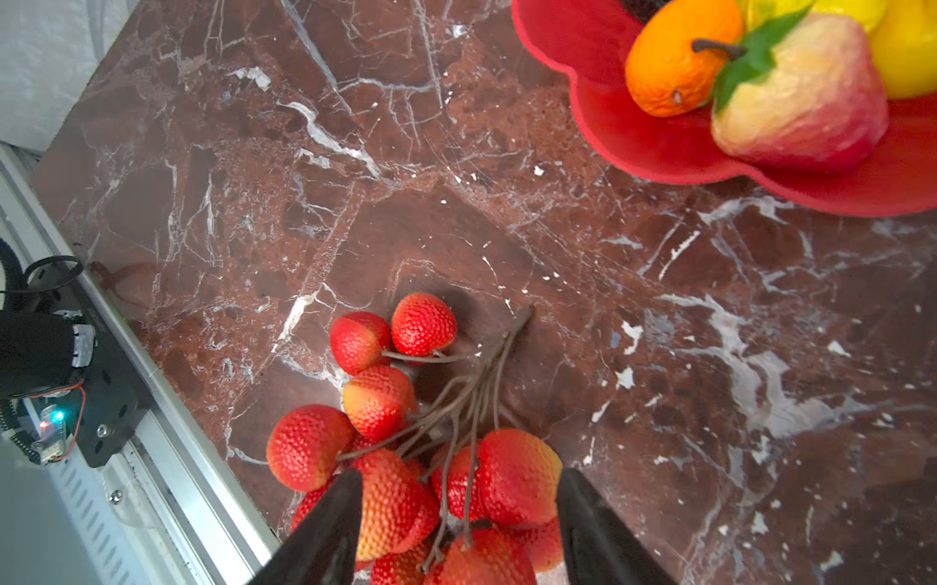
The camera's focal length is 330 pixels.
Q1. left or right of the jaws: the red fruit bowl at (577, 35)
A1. right

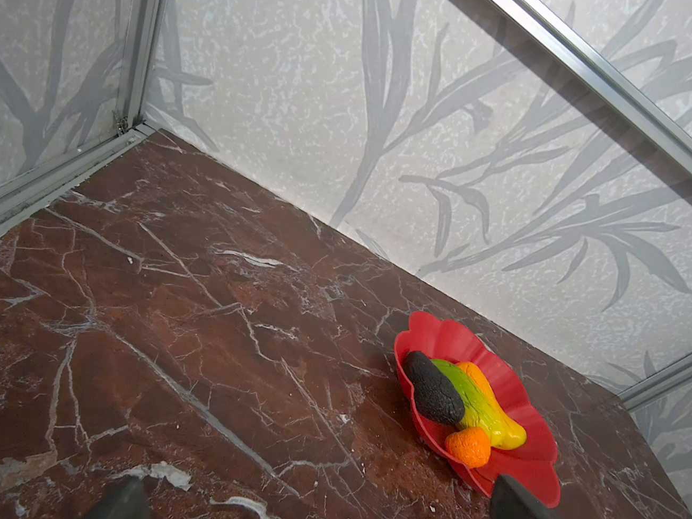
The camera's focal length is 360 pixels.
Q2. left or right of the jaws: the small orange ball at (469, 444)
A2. right

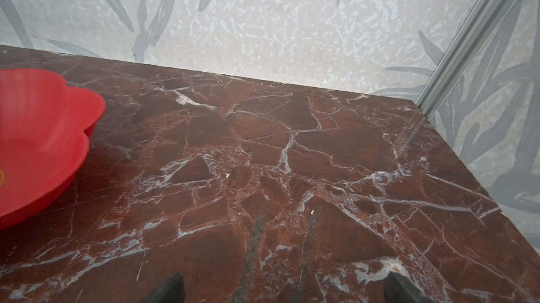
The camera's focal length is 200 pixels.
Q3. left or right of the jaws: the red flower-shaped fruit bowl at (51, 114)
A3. left

